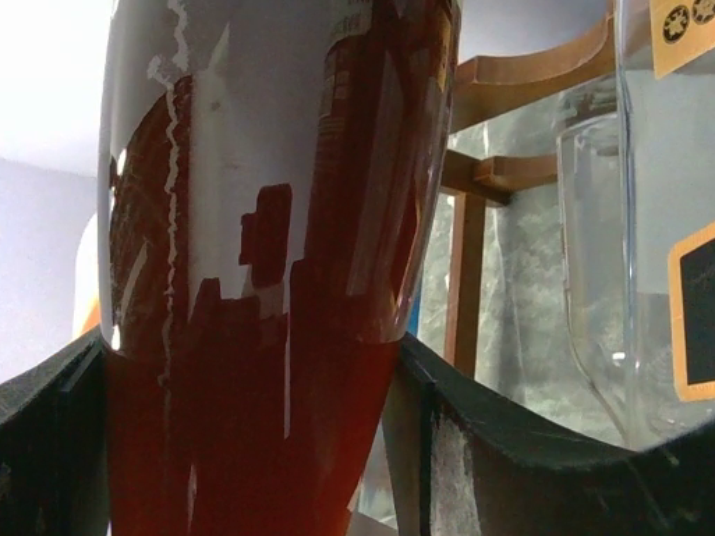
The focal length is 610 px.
[INFO] depth of the wine bottle at <280, 139>: 0.100 m
[INFO] nearer of pixel <287, 478> and pixel <478, 229>: pixel <287, 478>
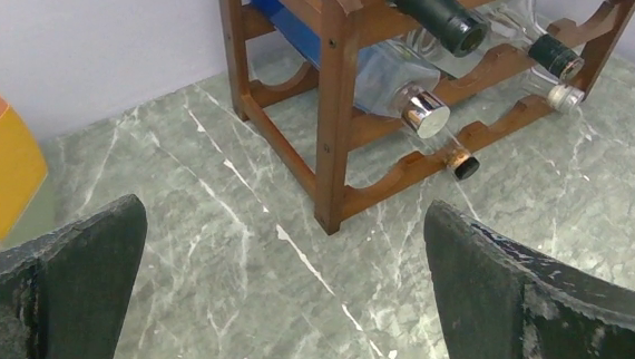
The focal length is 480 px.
[INFO] depth of the rack at <339, 103>: 0.378 m
[INFO] nearer of the bottle at <433, 2> and pixel <126, 131>: the bottle at <433, 2>
